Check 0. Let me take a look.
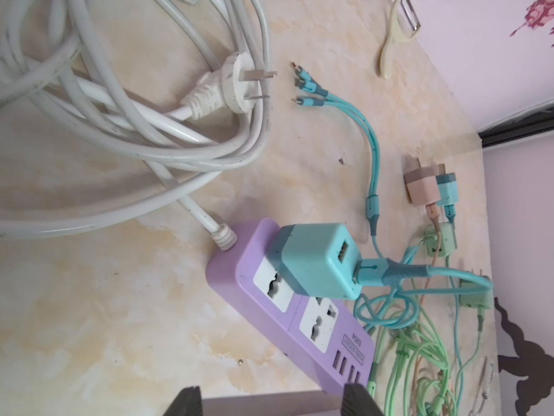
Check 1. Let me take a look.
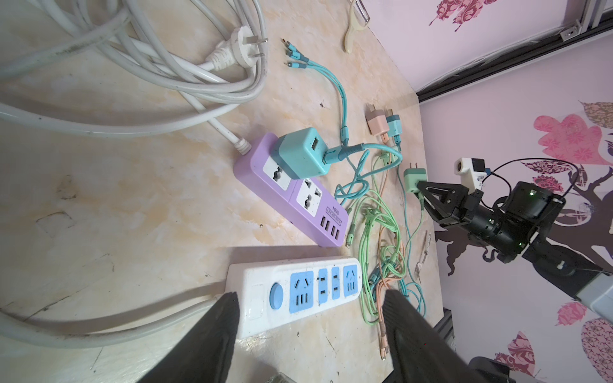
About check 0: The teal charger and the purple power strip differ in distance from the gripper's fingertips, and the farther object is the purple power strip.
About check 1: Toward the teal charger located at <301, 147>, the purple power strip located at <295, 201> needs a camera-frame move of 0.9 centimeters to the right, 4.7 centimeters up and 4.3 centimeters back.
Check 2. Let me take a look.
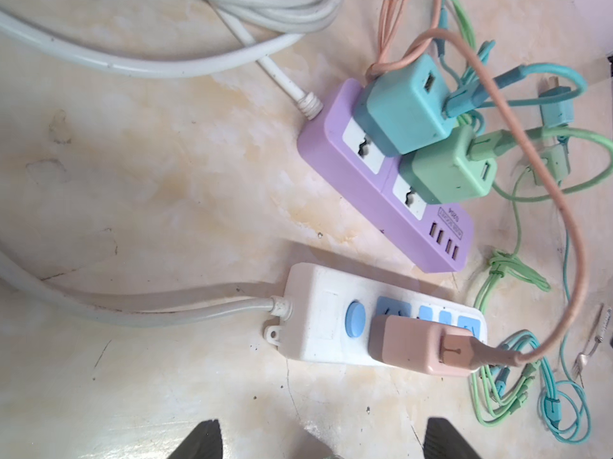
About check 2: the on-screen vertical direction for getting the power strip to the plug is up
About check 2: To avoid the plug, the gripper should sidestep left.
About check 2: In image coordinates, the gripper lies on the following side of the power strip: left.
